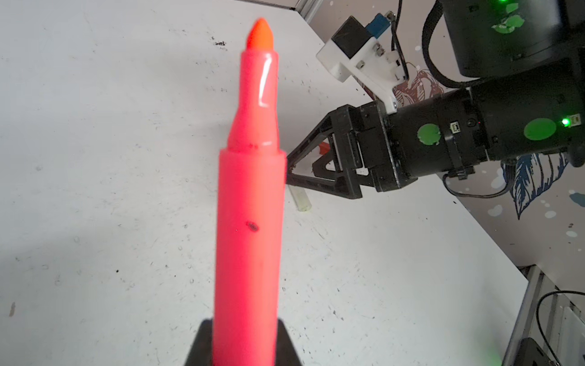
Which would the camera see as farther away: point [575, 146] or point [464, 264]? Point [464, 264].
How far away does point [52, 255] sit from the point where this was shot? No need to be exact. 8 inches.
Depth reading at point [424, 137]? No need to be exact. 10 inches.
How far is point [565, 75] from me, looking through this camera? No need to be exact. 8 inches.
If you stretched a string from point [544, 144] straight to point [464, 264], how long would it be? No need to be exact. 13 inches.
how far is point [575, 146] from point [52, 255] in real life
No need to be exact. 14 inches.
Estimate the distance between the camera and point [502, 86]. No need to be exact. 9 inches.
